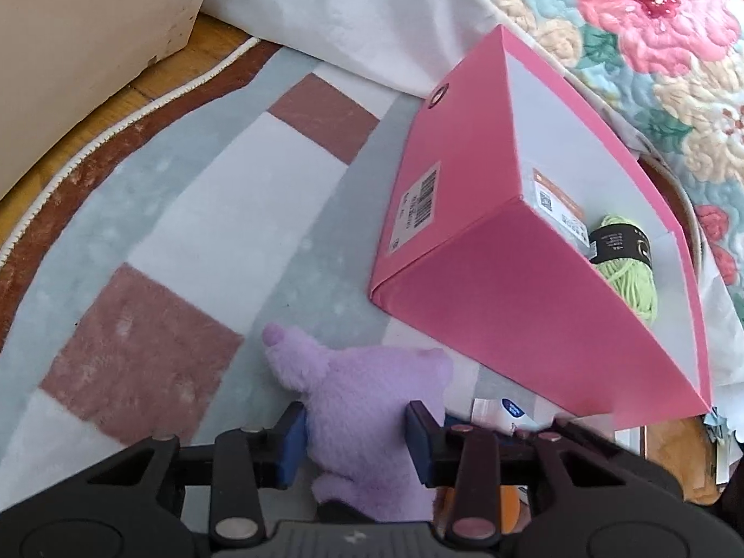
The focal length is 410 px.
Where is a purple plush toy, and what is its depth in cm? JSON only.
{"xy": [370, 410], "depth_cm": 14.3}
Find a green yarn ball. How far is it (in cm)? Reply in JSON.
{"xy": [625, 269], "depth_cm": 28.6}
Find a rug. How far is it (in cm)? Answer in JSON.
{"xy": [143, 265], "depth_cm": 16.1}
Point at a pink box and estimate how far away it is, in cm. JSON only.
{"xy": [527, 286], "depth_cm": 16.8}
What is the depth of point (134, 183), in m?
0.169
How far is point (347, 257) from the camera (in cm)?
22.0
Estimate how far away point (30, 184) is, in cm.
13.9
